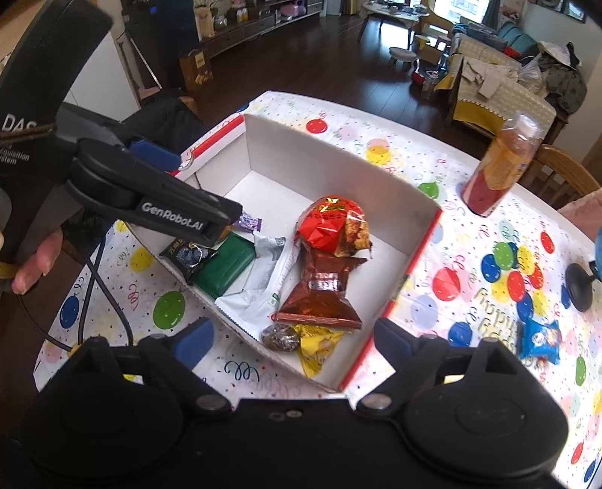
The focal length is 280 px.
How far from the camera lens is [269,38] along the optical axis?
8.065 feet

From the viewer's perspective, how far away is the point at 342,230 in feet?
0.957

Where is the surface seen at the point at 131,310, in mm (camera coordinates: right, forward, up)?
(-218, 322, -72)

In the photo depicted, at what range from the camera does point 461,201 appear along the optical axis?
402 millimetres

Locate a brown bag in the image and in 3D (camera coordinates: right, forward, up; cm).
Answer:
(324,290), at (2.9, 27.9, -3.4)

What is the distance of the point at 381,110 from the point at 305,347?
6.401 feet

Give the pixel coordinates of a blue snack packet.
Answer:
(538, 340)

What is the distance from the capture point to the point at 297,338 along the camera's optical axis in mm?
277

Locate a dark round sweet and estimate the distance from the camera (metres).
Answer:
[280,337], 0.272 metres

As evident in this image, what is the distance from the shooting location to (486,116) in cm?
134.5

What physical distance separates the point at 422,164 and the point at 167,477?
0.515 m

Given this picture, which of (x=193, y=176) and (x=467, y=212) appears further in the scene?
(x=467, y=212)

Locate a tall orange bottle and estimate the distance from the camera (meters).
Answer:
(500, 169), 0.307 meters

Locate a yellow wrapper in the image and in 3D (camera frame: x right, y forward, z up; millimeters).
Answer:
(316, 346), at (21, 266, -89)

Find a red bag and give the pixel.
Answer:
(327, 226)

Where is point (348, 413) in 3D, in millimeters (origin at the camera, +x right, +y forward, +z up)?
(12, 53, -34)

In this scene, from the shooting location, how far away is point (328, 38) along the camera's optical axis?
249.5cm

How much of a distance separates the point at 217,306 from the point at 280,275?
0.244ft

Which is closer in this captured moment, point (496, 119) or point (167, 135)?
point (167, 135)

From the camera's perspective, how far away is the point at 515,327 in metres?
0.300

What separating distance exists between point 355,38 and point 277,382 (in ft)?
11.776

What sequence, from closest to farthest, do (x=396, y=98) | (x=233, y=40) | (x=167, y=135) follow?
(x=167, y=135) < (x=396, y=98) < (x=233, y=40)

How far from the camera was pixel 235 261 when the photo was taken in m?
0.340
